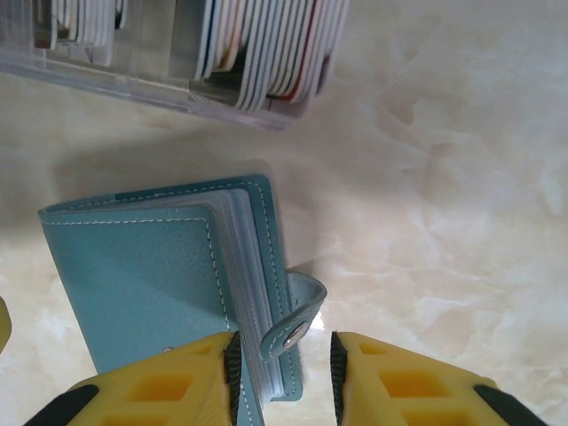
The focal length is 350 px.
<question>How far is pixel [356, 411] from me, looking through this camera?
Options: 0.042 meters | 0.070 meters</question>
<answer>0.070 meters</answer>
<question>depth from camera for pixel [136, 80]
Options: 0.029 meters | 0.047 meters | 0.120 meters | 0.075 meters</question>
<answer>0.120 meters</answer>
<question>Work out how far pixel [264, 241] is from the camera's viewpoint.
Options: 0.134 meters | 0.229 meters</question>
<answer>0.134 meters</answer>
